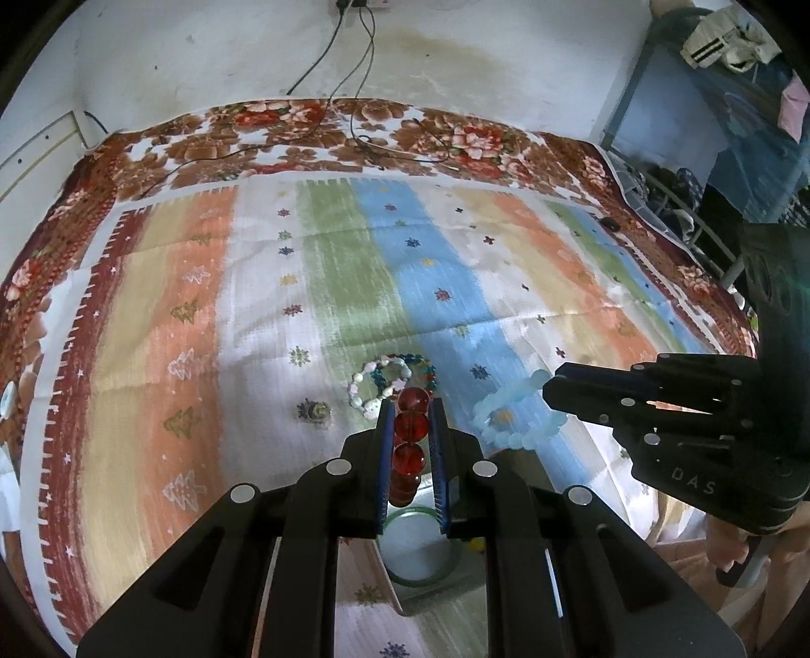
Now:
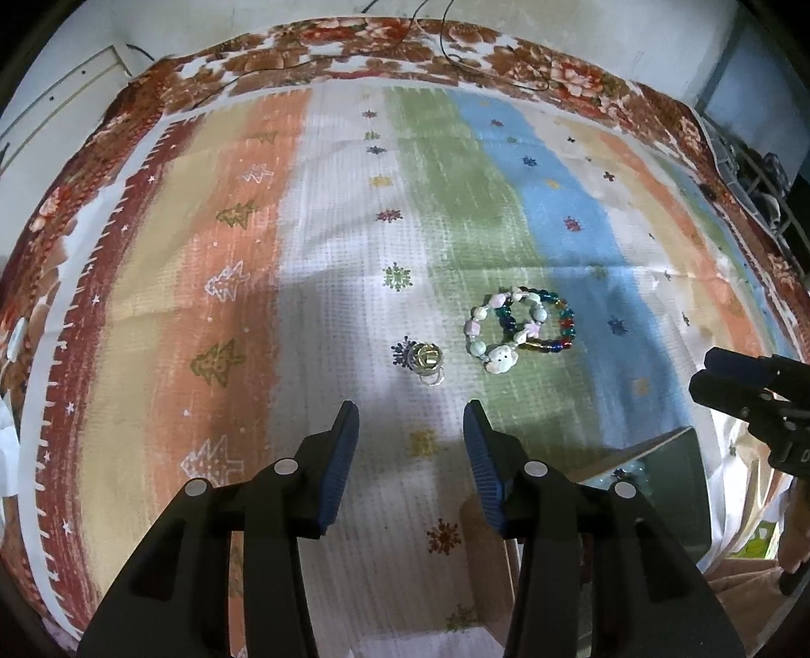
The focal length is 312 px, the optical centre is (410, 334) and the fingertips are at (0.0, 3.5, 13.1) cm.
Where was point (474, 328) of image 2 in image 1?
[353, 389]
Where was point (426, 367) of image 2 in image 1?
[320, 418]
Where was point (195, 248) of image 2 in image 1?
[157, 338]
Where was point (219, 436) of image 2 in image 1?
[188, 470]
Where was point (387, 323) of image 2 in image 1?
[293, 389]
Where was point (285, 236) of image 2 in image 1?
[221, 329]
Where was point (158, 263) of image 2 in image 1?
[129, 349]
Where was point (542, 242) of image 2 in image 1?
[413, 315]
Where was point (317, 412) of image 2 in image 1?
[251, 452]
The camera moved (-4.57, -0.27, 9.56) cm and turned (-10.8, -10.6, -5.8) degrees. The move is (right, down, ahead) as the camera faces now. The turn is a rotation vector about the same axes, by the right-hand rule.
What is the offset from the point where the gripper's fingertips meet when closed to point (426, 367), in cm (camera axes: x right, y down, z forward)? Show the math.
In image 1: (320, 418)
Lens distortion: too large to triangulate
Estimated depth ≈ 19.8 cm
Right of the camera = (x - centre x) × depth / focal length = (426 - 410) × 19.8 / 312 = 1.0 cm
Down from the camera = (y - centre y) × depth / focal length = (367 - 334) × 19.8 / 312 = 2.1 cm
From the fingertips = (right, down, depth) - fingertips = (1.0, 2.1, 19.8) - (0.0, 3.5, 13.1) = (1.0, -1.4, 6.7) cm
Is that point where the fingertips would close? no
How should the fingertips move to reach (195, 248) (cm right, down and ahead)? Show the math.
In image 1: (157, 338)
Lens distortion: too large to triangulate
Estimated depth ≈ 21.5 cm
Right of the camera ≈ -18.6 cm
Down from the camera ≈ -7.4 cm
From the fingertips = (right, down, depth) - fingertips = (-18.6, -7.4, 21.5) - (0.0, 3.5, 13.1) = (-18.6, -10.9, 8.4) cm
Is that point where the fingertips would close? no
